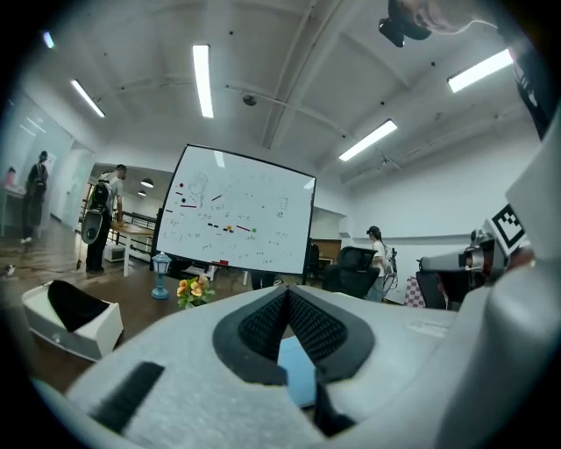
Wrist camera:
In the real scene, the spot at pixel [357, 260] and the spot at pixel [371, 271] are separated by 0.19 m, point to point.
The estimated depth of the spot at pixel [388, 180] from the camera is 2.66 m.
As the crow flies, the spot at pixel [358, 177] to the spot at pixel [388, 180] is 0.82 m.
Seen from the camera, of the spot at pixel [394, 197] and the spot at pixel [371, 271] the further one is the spot at pixel [394, 197].
As the crow flies, the spot at pixel [394, 197] to the spot at pixel [197, 249] is 3.64 m.
From the camera's viewpoint, the farther of the spot at pixel [318, 238] and the spot at pixel [197, 249] is the spot at pixel [318, 238].
In camera coordinates, the spot at pixel [357, 260] has a depth of 0.85 m.
The scene depth at the spot at pixel [358, 177] is 3.29 m.
